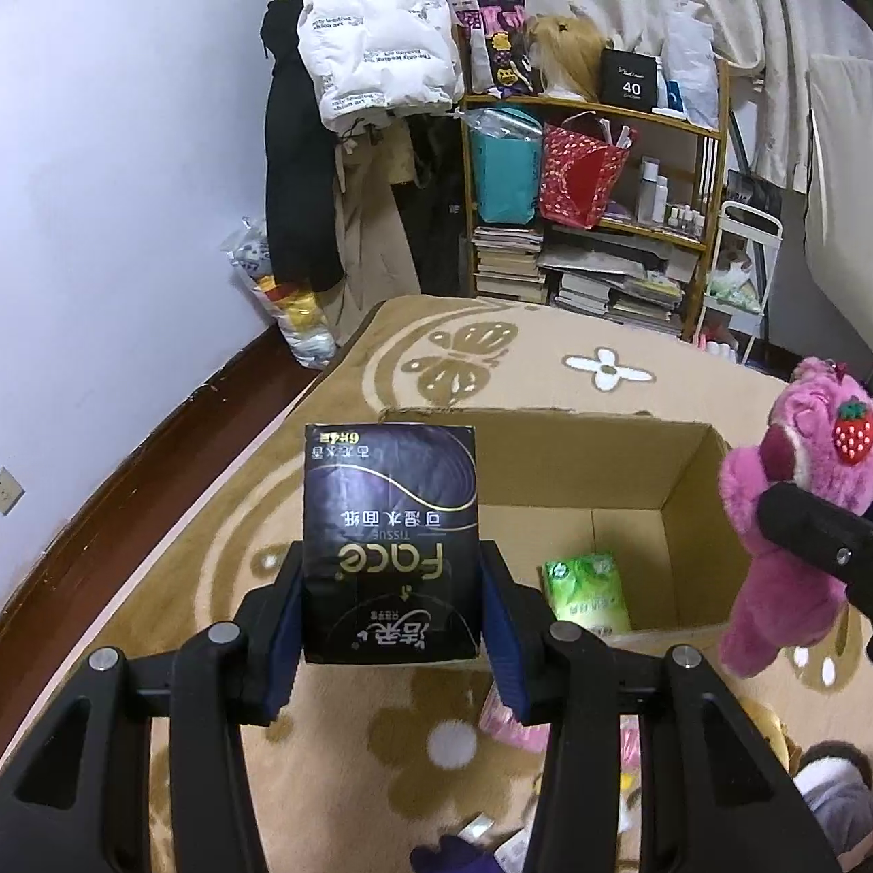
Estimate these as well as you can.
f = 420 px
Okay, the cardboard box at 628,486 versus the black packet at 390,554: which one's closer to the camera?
black packet

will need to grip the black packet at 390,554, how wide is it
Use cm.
4.4

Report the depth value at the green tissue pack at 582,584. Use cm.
25.6

